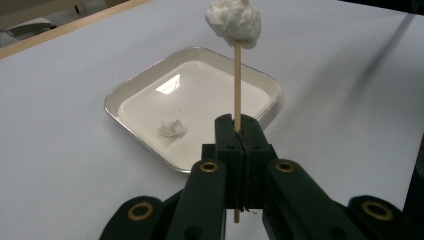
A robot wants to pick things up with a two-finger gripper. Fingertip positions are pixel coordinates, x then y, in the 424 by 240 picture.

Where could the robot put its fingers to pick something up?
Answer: [[160, 145], [178, 117]]

